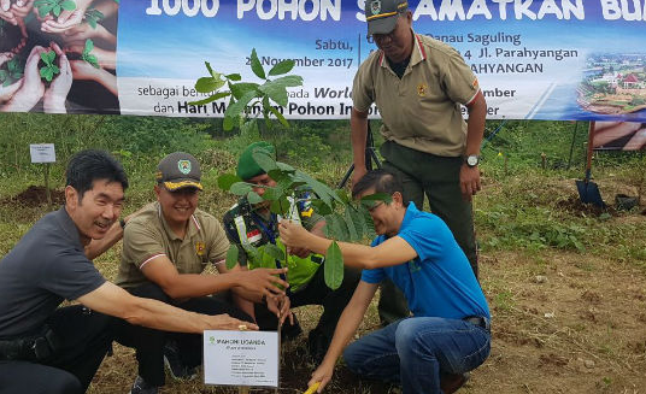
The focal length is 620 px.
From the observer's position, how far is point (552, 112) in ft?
18.5

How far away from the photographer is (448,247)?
2.58 m

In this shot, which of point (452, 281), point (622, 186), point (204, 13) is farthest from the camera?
point (622, 186)

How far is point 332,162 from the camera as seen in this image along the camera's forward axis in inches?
332

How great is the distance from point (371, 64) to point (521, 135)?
6827mm

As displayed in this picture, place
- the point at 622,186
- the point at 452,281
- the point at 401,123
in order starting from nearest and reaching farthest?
the point at 452,281 → the point at 401,123 → the point at 622,186

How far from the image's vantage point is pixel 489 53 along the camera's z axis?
5533 millimetres

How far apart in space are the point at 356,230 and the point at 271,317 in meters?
1.26

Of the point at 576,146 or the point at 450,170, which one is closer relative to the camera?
the point at 450,170

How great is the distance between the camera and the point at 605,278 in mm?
4561

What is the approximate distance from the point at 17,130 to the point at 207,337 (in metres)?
6.89

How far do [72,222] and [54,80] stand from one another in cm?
347

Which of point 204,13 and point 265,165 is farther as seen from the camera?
point 204,13

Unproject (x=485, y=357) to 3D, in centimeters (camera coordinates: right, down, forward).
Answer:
(68, 68, 265)

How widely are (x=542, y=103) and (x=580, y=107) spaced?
348 millimetres

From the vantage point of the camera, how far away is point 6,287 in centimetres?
223

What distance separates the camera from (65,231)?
2.24 meters

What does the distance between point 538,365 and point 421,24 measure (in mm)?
3286

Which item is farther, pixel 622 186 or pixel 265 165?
pixel 622 186

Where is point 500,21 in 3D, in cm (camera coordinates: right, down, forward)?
(156, -154, 552)

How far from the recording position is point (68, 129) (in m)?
7.61

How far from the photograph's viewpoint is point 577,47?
5.60 metres

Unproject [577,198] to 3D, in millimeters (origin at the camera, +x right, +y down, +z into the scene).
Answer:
(2577, 13, 6380)
